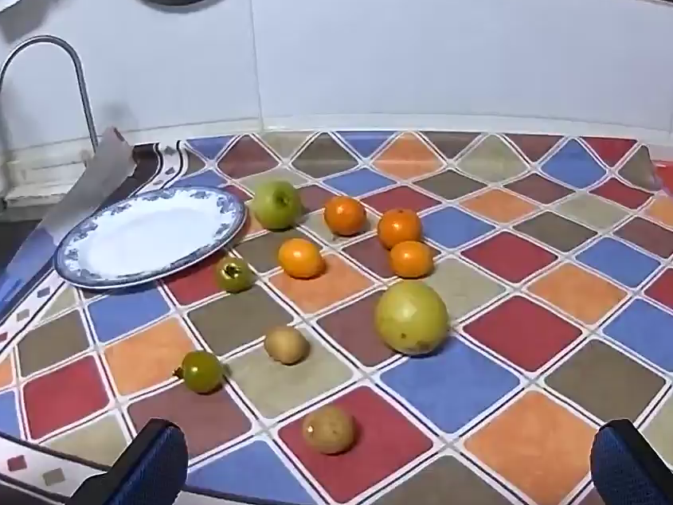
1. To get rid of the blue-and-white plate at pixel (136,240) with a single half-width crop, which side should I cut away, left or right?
Left
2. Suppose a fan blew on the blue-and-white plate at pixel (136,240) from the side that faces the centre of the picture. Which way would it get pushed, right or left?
Left
